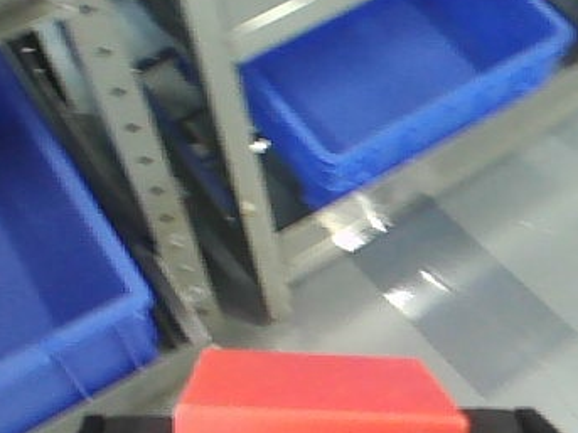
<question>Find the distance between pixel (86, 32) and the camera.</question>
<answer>Pixel (86, 32) sits about 0.781 m away.</answer>
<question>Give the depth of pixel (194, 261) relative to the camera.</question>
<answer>Close to 1.071 m.</answer>
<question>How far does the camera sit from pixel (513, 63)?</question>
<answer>1.332 m from the camera.</answer>
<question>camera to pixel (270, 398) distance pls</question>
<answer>Estimated at 0.096 m.</answer>
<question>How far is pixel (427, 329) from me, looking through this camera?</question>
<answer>1.107 m or so.</answer>
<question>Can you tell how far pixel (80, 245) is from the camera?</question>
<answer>1.171 m or so.</answer>
